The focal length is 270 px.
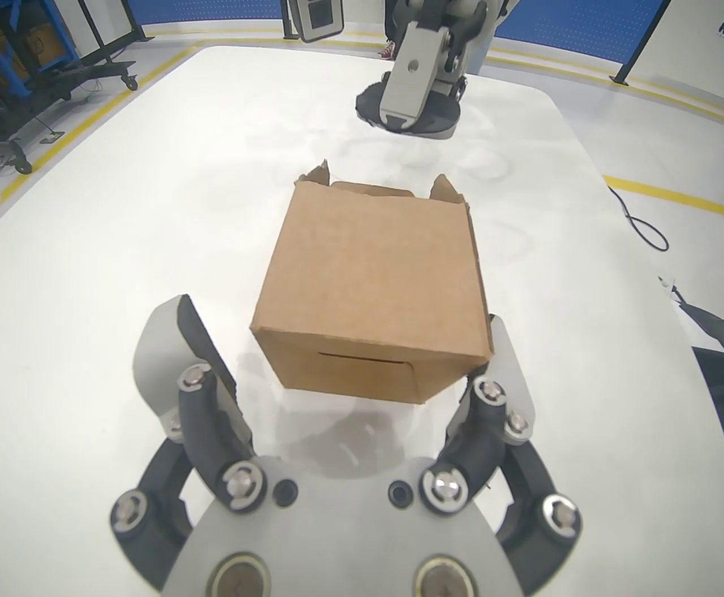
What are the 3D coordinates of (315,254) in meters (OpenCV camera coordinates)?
(-0.011, -0.018, 0.101)

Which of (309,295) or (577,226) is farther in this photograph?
(577,226)

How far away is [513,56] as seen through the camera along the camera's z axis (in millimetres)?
2159

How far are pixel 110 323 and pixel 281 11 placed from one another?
3.239 metres

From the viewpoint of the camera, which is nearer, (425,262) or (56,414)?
(425,262)

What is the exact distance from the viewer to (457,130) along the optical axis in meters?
0.325

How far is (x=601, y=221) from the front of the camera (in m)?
0.254

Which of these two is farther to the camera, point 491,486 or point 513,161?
point 513,161

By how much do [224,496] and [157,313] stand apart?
0.210 feet

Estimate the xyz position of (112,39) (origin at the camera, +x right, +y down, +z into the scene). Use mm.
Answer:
(-2139, -2415, 2160)

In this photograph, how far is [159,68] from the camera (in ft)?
6.540

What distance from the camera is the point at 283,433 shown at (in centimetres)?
14.5

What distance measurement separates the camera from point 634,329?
0.190 metres

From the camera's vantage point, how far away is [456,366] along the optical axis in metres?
0.096

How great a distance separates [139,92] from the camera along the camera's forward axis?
175.2 cm

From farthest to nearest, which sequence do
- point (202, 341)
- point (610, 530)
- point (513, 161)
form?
point (513, 161) → point (610, 530) → point (202, 341)

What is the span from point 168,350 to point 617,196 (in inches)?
73.41

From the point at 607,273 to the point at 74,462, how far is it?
0.391 m

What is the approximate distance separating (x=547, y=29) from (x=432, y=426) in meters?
3.368

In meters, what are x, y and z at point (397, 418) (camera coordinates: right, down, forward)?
(0.029, 0.065, 0.152)

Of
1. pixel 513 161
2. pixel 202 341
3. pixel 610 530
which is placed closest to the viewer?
pixel 202 341

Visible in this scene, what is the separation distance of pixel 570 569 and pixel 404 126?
23.8 cm

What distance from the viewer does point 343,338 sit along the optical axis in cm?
8.8
